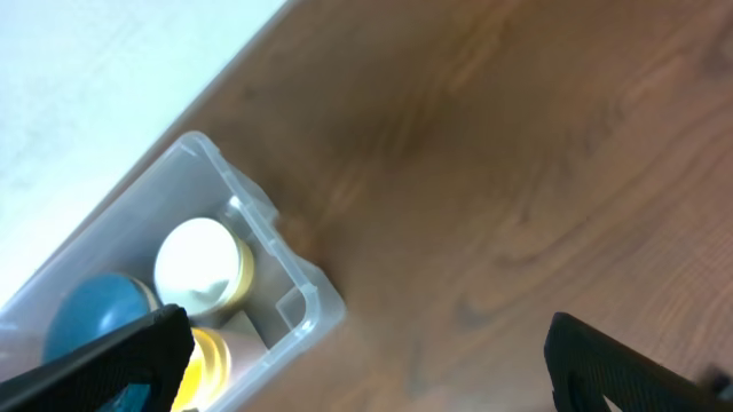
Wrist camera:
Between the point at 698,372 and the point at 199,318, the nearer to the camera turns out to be the point at 698,372.
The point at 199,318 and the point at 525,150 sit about 45.5 cm from each other.
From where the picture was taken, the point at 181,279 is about 48.1 cm away.
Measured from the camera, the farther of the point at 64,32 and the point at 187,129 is the point at 187,129.
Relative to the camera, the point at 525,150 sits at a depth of 45.4 cm.
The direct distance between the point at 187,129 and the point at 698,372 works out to 75.1 cm.
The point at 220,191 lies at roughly 51.8 cm from the camera.
